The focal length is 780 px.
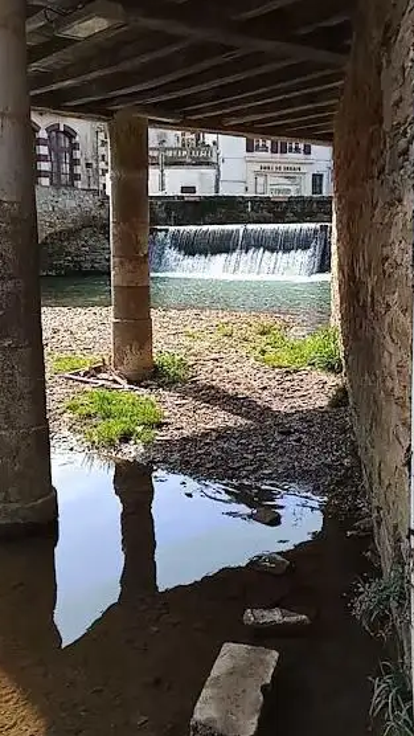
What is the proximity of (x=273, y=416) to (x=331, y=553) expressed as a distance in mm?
2881

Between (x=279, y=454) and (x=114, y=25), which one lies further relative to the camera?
(x=279, y=454)

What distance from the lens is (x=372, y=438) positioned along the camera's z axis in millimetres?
4475

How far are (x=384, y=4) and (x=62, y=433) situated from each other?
14.6 feet

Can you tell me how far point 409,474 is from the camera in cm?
262

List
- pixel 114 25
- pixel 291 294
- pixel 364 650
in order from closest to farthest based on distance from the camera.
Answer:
pixel 364 650
pixel 114 25
pixel 291 294

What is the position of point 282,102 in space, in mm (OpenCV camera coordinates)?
(819, -2881, 8527)

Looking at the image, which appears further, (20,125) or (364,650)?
(20,125)

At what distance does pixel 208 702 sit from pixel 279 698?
0.38 m

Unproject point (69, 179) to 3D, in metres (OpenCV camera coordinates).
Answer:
(-5.61, -7.67, 31.80)

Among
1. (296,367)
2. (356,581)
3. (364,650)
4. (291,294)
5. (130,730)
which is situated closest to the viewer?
(130,730)

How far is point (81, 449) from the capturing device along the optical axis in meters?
6.46

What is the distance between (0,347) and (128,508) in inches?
56.3

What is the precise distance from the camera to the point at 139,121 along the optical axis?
325 inches

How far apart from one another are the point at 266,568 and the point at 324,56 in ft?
12.7

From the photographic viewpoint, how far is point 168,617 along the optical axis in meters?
3.79

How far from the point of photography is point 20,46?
4.48 meters

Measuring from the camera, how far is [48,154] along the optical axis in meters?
30.6

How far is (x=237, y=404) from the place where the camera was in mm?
7718

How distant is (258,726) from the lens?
278cm

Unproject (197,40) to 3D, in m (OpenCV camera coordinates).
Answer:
(-0.07, -2.32, 5.57)

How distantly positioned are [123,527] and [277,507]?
1.04m

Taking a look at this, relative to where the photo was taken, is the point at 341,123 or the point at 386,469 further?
the point at 341,123
